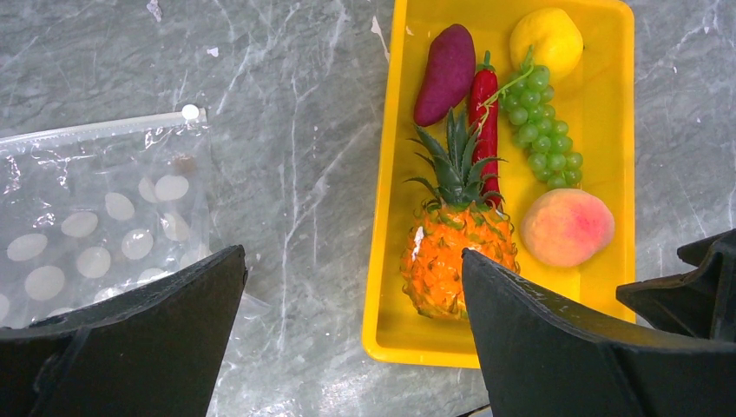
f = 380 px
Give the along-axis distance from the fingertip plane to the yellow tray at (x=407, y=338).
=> Projected onto the approach axis, the distance from the fingertips to the yellow tray at (x=407, y=338) comes to 1.9 in.
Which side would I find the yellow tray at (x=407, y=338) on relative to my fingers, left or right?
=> Aligning the TCP with the yellow tray at (x=407, y=338) requires a shift to the right.
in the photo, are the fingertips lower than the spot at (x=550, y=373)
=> No.
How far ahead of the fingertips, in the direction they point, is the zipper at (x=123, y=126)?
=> Projected onto the approach axis, the distance from the fingertips to the zipper at (x=123, y=126) comes to 8.6 in.
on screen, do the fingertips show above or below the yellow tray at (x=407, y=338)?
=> The fingertips appear above the yellow tray at (x=407, y=338) in the photo.
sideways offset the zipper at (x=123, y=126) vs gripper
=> Taken left-right from the claw, the zipper at (x=123, y=126) is located 9.5 in to the left.
